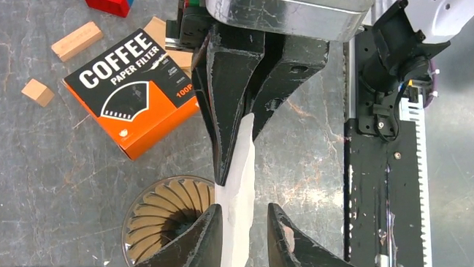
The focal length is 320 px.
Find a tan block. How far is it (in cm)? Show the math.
Location: (86, 35)
Edge pixels: (56, 54), (98, 28)
Size in the image = sqrt((98 - 56)**2 + (54 - 28)**2) = 49 px
Actual size ~ 7.4 cm
Distance = focal length * actual size / size in the image = 320 * 7.4 / 49 = 48.3 cm
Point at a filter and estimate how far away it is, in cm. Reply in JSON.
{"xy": [170, 204], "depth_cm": 34.2}
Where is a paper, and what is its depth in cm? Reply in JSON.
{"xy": [234, 196], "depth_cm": 18.9}
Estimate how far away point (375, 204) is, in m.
0.479
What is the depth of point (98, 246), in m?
0.428
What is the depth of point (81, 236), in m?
0.428
